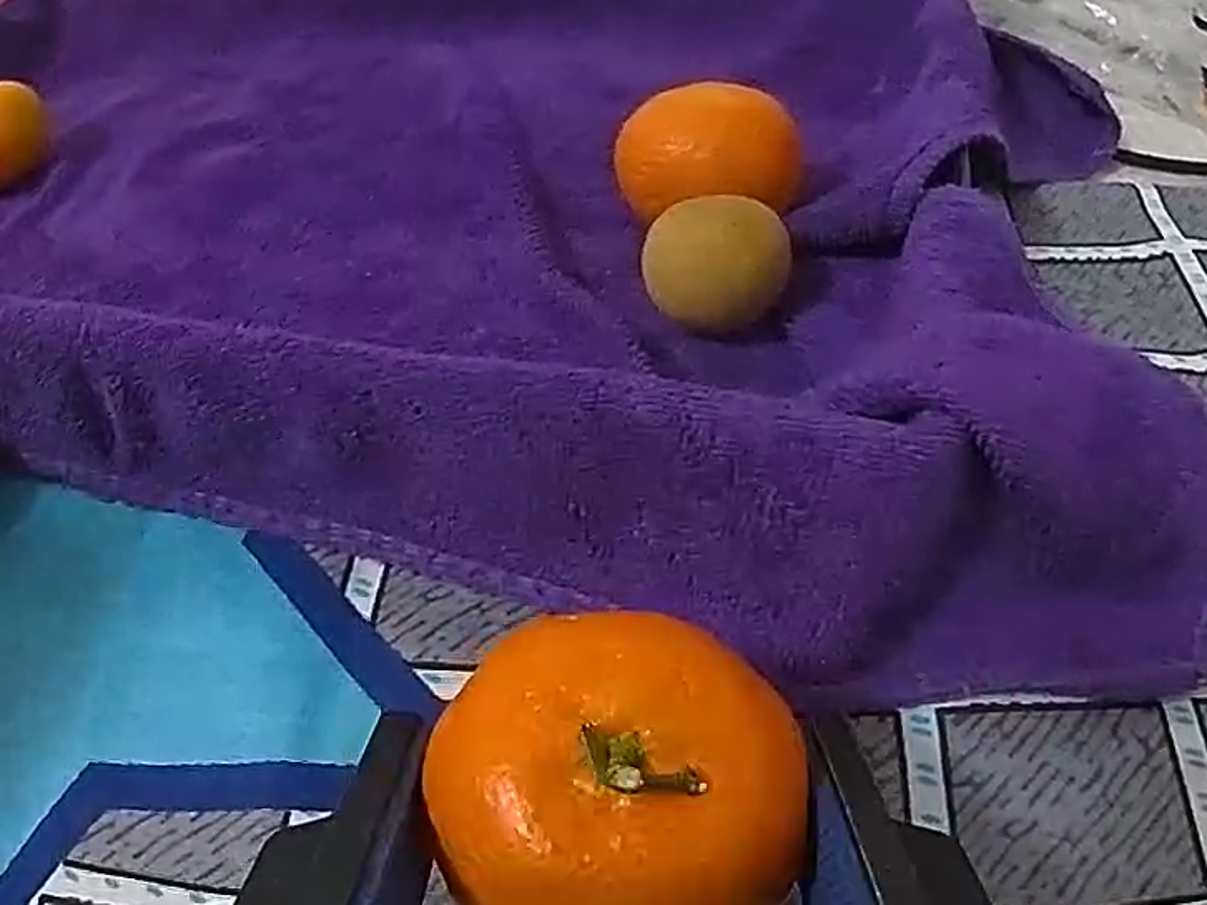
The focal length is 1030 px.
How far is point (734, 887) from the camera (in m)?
0.091
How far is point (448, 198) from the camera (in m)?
0.234
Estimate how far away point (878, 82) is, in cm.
25.3
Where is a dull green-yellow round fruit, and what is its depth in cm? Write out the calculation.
Location: (717, 262)
Opposite edges: (643, 272), (791, 256)
Apparent size = sqrt((791 - 643)^2 + (272 - 256)^2) = 149 px
True size: about 2.8 cm
Distance = focal length * true size / apparent size = 1030 * 2.8 / 149 = 19.4 cm
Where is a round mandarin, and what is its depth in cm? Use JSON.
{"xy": [617, 796], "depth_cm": 9.2}
